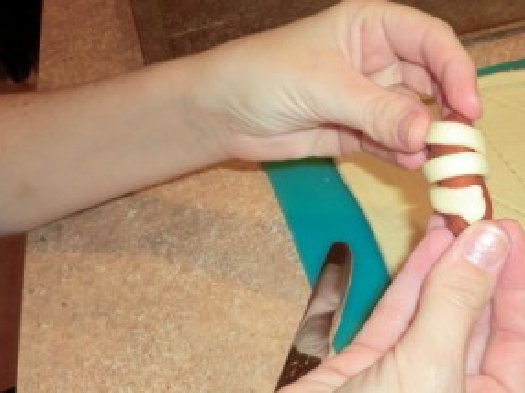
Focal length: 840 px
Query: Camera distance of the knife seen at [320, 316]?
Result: 0.445 meters
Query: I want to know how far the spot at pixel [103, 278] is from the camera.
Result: 0.477 meters
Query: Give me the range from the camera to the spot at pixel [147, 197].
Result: 0.524 meters
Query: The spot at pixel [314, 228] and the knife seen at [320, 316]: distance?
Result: 0.072 meters
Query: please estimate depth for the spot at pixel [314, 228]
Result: 0.500 meters
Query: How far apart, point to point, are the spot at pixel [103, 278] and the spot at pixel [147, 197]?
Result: 0.068 meters
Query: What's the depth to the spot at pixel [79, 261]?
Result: 0.485 meters
